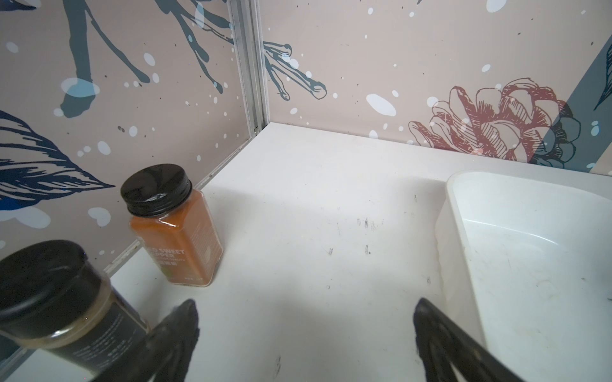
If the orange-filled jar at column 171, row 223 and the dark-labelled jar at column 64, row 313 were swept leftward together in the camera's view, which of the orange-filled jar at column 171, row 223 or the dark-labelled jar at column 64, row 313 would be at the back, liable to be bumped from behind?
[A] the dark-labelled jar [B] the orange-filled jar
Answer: B
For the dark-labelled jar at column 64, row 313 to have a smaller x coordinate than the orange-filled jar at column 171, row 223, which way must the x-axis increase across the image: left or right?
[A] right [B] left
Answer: A
